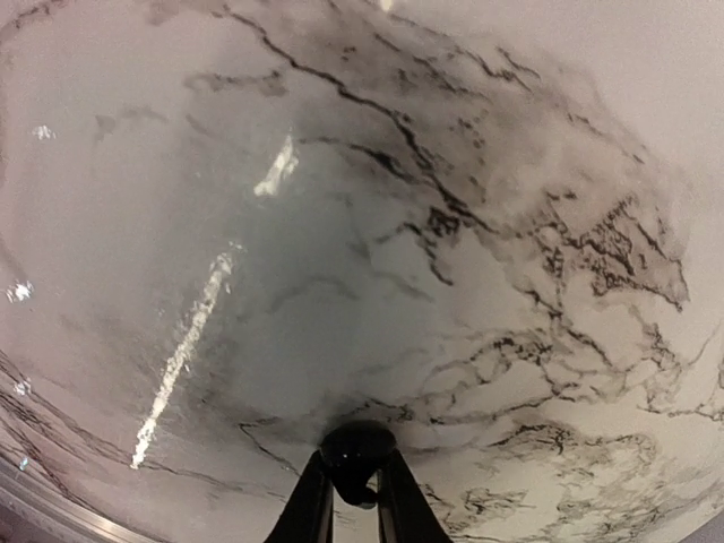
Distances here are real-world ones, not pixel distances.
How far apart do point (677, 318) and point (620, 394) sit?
0.025 m

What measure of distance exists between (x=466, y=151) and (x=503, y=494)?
10.8 centimetres

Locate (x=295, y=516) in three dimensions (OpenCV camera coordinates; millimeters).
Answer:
(-11, 47, 63)

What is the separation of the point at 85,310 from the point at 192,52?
0.192 feet

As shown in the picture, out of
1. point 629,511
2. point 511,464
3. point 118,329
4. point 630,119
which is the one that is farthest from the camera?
point 629,511

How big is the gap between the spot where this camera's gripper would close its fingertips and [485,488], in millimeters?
43

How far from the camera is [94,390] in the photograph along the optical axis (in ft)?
0.276

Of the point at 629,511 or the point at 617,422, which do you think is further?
the point at 629,511

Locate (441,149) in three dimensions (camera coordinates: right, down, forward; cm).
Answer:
(1.3, -1.8, 5.5)

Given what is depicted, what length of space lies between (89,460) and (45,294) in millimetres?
74

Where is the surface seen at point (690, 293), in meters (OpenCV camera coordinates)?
(0.079, 0.006, 0.067)

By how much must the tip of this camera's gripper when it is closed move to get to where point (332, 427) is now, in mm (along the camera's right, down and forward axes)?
(-6, -15, -8)

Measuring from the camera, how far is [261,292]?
0.068 m

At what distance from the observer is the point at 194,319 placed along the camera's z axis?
0.071 meters

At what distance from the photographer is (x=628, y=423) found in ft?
0.293

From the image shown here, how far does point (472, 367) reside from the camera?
7.6 cm

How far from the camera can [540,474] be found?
99 millimetres

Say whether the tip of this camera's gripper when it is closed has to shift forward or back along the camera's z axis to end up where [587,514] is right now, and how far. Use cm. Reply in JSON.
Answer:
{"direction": "forward", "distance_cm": 2.7}

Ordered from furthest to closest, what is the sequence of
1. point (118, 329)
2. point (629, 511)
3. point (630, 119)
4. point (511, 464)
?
point (629, 511), point (511, 464), point (118, 329), point (630, 119)

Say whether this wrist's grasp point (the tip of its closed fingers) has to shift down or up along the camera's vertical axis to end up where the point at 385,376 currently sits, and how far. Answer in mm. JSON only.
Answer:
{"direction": "up", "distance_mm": 30}

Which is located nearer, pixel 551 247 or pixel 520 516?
pixel 551 247

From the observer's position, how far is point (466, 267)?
65 mm

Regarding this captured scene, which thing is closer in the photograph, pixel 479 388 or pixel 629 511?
pixel 479 388

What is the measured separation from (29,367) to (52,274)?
0.135 ft

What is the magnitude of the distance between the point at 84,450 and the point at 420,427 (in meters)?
0.111

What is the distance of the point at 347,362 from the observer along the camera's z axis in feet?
0.248

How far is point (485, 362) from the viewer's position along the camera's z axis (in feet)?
0.247
